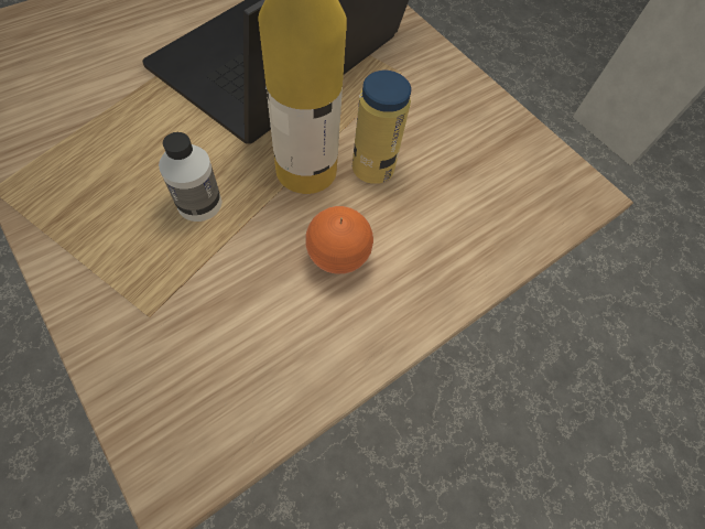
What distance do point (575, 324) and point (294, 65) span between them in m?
1.390

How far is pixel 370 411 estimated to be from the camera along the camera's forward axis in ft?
4.408

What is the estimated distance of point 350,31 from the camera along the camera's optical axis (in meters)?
0.668

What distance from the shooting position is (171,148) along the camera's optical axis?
513 millimetres

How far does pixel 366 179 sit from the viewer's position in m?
0.650

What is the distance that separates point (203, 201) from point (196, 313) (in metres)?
0.141

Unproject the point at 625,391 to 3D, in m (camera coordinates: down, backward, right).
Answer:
(0.396, -1.428, 0.850)

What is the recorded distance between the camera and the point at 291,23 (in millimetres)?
427

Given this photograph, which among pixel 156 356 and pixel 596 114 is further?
pixel 596 114

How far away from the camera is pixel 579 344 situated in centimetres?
149.1

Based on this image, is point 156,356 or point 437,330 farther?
point 437,330

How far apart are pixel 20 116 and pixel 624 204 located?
900 millimetres

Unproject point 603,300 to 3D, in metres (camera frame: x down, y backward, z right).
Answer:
(0.123, -1.573, 0.860)

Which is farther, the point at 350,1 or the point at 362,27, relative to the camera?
the point at 362,27

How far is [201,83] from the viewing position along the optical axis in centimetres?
71.2

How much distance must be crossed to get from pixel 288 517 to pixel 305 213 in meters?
0.936

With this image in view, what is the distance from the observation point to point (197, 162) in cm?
53.7
